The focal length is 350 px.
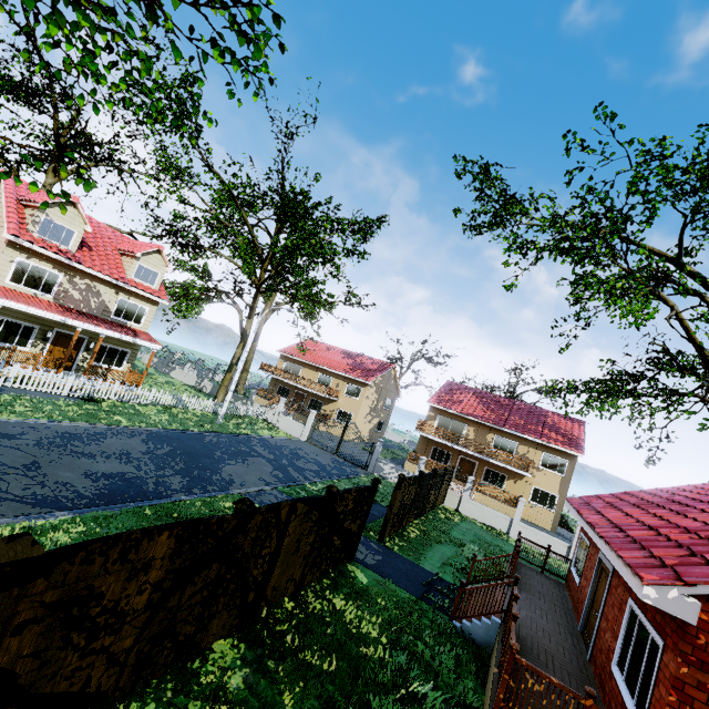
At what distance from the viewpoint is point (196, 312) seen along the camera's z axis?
2652cm

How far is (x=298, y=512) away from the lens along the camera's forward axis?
24.6ft

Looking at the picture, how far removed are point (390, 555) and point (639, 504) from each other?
791 cm

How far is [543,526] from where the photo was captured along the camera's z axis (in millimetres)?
29234

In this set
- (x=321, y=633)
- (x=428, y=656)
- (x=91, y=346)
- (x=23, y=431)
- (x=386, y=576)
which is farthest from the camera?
(x=91, y=346)

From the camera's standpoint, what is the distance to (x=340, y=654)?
22.7 feet

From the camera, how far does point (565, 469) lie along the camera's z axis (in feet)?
97.0

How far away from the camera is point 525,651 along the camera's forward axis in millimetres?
7863

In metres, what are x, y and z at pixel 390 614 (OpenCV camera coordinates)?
(0.88, 6.38, 8.70)

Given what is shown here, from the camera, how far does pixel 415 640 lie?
7961 mm

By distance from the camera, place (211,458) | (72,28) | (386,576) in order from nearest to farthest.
1. (72,28)
2. (386,576)
3. (211,458)

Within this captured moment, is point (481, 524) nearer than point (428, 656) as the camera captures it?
No

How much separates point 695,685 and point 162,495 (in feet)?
41.0

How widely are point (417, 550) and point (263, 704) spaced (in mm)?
9390

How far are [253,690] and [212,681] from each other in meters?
0.64

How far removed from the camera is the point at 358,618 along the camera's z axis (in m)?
8.16

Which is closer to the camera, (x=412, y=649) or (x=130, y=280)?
(x=412, y=649)

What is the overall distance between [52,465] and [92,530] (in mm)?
3802

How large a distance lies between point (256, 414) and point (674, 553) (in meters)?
29.4

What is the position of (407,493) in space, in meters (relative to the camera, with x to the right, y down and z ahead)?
(2.20, 5.81, 14.82)

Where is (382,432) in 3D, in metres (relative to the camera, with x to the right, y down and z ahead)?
(3.71, 10.25, 46.53)

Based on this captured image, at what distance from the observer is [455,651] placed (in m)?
8.08

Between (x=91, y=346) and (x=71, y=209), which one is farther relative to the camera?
(x=91, y=346)
